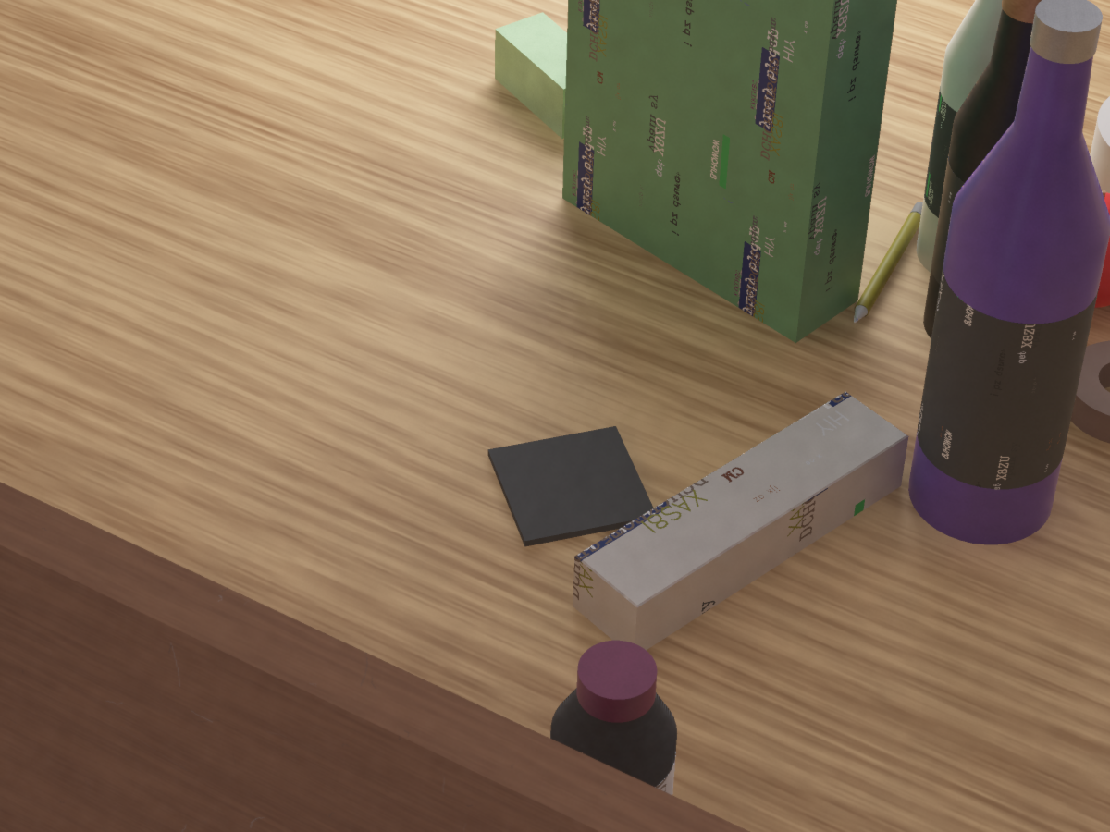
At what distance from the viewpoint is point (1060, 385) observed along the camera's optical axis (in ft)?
4.138

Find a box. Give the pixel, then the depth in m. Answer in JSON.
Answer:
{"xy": [738, 522], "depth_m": 1.281}

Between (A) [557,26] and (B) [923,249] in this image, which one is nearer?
(B) [923,249]

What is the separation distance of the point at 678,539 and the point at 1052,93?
11.28 inches

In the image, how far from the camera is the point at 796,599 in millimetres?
1294

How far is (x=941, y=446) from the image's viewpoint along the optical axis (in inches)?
51.15

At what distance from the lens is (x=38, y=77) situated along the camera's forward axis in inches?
63.76

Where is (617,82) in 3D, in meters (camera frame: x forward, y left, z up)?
(1.445, -0.035, 0.189)

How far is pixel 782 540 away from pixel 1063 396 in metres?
0.158

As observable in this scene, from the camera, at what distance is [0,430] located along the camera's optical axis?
1.375 metres

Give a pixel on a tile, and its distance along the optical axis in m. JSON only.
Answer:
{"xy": [570, 485], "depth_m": 1.346}

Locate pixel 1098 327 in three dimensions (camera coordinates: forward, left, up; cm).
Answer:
(145.8, -31.0, 5.0)

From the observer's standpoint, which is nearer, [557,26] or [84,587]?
[84,587]

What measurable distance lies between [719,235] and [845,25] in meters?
0.177

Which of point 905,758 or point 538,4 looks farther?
point 538,4

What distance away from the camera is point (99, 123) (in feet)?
5.197

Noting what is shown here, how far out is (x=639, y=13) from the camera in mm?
1402

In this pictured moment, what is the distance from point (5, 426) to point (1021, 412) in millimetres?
539

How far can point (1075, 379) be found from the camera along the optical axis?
1.271 meters
